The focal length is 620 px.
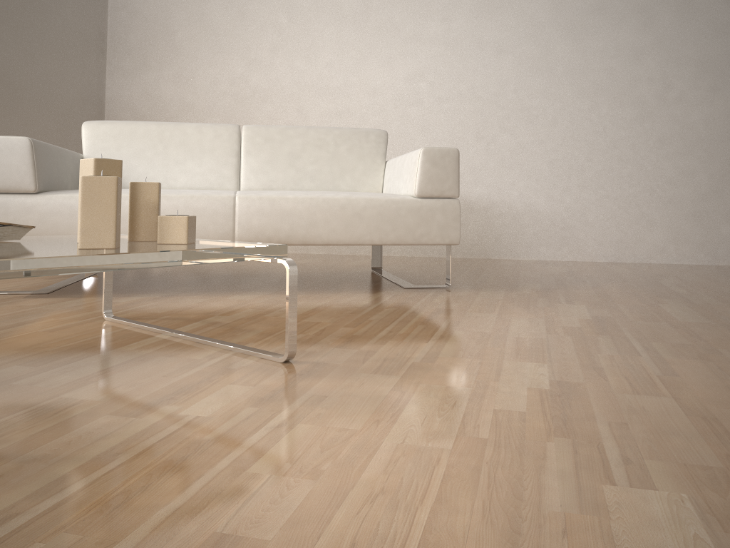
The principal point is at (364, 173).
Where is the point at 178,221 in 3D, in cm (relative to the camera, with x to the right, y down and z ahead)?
(-40, 10, 134)

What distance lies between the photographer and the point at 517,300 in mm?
2264

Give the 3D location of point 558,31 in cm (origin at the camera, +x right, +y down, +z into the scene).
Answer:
(128, -95, 414)

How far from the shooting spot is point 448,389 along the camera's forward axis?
1.14 m

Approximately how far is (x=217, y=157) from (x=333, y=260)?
4.27ft

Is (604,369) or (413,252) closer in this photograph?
(604,369)

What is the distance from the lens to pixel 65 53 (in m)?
4.61

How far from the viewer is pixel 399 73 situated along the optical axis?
14.5ft

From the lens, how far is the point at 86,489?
0.73m

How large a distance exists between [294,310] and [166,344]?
0.38m

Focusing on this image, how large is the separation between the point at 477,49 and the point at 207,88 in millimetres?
2060

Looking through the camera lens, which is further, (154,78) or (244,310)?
(154,78)

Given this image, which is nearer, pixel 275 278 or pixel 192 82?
pixel 275 278

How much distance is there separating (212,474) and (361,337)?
2.76 ft

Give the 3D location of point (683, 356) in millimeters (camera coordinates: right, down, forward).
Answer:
(723, 414, 1418)

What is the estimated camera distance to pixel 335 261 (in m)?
3.87

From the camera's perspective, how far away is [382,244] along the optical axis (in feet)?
8.00

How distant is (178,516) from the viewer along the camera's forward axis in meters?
0.67

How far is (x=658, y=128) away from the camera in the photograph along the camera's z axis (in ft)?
13.0

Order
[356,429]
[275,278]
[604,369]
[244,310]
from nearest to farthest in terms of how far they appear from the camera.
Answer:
[356,429]
[604,369]
[244,310]
[275,278]

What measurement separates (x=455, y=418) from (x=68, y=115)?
14.5 feet

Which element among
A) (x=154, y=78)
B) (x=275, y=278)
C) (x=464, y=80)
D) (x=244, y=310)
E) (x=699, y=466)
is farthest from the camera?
(x=154, y=78)

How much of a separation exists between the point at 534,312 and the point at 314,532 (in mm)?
1506
